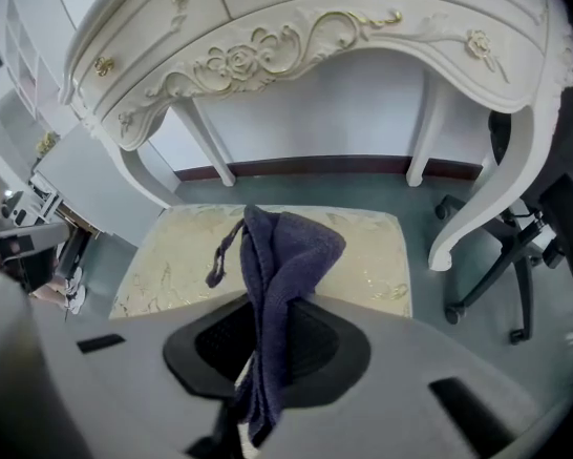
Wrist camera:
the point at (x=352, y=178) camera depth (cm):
72
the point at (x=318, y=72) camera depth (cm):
38
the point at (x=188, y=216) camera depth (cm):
19
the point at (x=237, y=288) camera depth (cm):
14
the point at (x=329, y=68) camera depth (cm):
36
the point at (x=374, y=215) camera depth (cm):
15
